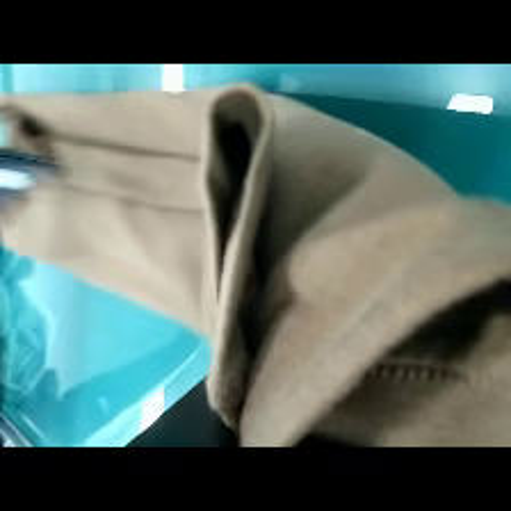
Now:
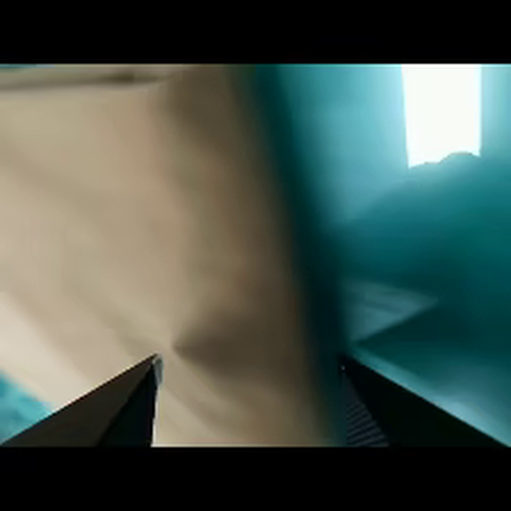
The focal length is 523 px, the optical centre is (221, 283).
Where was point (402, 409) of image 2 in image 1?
on the gripper
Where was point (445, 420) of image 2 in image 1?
on the gripper
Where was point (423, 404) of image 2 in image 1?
on the gripper
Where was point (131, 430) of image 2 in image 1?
on the gripper
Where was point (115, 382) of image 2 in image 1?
on the gripper
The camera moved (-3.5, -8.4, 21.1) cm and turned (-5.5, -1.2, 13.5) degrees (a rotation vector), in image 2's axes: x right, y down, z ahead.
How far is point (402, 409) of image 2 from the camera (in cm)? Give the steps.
In image 1: it moves with the camera, so can't triangulate
Estimated depth: about 12.2 cm
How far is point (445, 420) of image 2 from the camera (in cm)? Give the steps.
In image 1: it moves with the camera, so can't triangulate
Estimated depth: about 11.5 cm
